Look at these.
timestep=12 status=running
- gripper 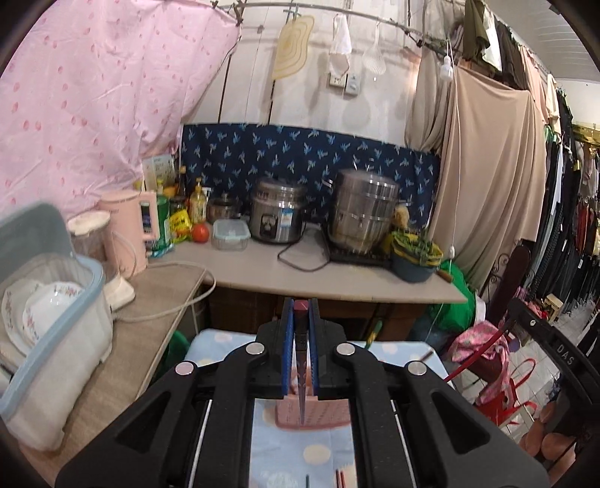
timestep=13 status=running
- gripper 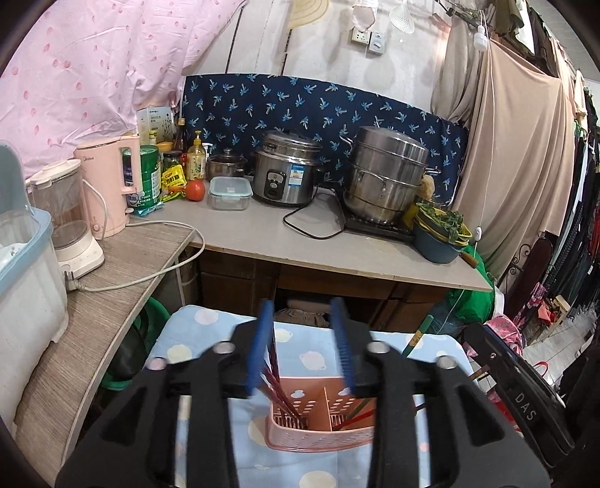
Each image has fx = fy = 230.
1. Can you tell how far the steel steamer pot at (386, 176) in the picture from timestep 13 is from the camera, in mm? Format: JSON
{"result_mm": 694}
